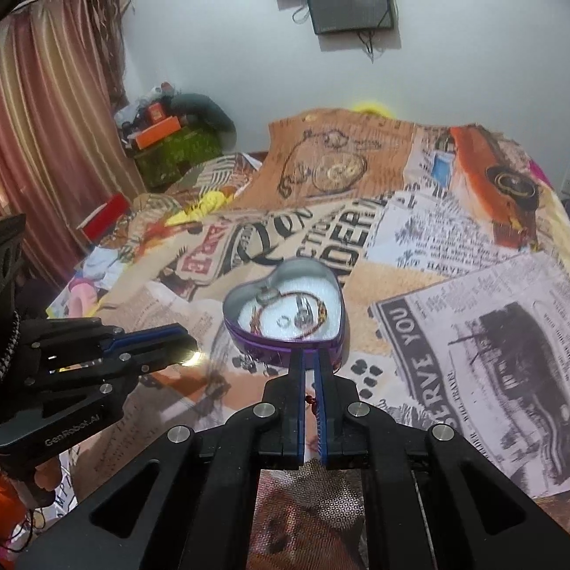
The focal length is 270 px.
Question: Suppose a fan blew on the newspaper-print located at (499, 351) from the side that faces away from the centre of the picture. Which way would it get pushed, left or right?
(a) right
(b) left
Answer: b

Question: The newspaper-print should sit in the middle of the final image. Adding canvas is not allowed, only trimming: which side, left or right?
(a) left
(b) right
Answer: a

